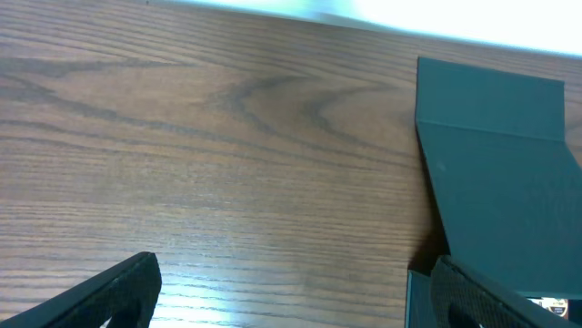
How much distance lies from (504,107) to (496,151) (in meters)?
0.07

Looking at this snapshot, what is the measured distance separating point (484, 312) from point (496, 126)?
353 mm

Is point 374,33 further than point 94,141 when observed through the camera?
Yes

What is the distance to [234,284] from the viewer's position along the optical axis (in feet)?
0.96

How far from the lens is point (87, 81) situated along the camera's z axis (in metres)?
0.29

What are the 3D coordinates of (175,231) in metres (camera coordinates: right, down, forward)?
(-0.115, 0.066, 0.289)

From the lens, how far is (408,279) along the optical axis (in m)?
0.32

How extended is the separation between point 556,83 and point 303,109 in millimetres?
328

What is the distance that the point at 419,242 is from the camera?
1.062 feet

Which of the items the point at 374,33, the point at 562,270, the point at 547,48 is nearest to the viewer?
the point at 562,270

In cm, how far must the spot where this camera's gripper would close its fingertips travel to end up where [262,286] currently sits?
22.1

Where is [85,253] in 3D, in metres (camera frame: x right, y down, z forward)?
(-0.196, 0.084, 0.275)

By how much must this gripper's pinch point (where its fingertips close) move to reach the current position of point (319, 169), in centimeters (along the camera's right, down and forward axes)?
(2.9, -2.8, 22.0)

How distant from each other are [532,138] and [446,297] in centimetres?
37.1

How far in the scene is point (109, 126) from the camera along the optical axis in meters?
0.29

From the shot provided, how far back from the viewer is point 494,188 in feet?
0.99

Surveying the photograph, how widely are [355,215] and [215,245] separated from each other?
0.15 metres

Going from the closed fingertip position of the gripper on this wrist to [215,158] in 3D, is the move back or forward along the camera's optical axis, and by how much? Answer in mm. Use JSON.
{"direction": "forward", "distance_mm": 206}

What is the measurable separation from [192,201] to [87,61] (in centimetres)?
17.5

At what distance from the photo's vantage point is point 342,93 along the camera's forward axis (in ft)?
1.08

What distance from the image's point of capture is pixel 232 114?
12.14 inches

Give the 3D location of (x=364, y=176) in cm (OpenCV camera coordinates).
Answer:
(7.7, 1.3, 32.2)

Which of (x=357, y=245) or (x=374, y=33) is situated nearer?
(x=357, y=245)

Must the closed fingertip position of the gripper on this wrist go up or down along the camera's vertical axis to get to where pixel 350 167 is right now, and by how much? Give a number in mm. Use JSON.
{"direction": "up", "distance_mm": 31}

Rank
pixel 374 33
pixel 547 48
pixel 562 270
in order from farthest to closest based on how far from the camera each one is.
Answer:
pixel 547 48 > pixel 374 33 > pixel 562 270

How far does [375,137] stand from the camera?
0.33 metres

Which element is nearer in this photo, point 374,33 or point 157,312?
point 157,312
